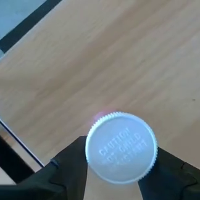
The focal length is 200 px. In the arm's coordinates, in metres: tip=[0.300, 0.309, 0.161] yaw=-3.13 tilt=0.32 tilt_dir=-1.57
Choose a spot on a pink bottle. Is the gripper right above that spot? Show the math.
Pink bottle: pixel (120, 147)
Spot straight below the gripper: (113, 146)
Gap right in the image ≈ 0.000 m
Gap up in the image ≈ 0.006 m
Image right, in the arm's axes = (cos(yaw), sin(yaw)) = (cos(-3.13), sin(-3.13)) = (-1.000, -0.012)
Image up, in the arm's axes = (-sin(yaw), cos(yaw)) = (0.012, -1.000)
Move = gap right × image right + gap up × image up = 0.000 × (-1.000, -0.012) + 0.006 × (0.012, -1.000) = (0.000, -0.006) m
Goal = tip + move = (0.300, 0.309) + (0.000, -0.006) = (0.300, 0.303) m
Distance to move = √(0.000² + (-0.006)²) = 0.006 m
Lined up (within 0.02 m)? 0.006 < 0.02, so yes
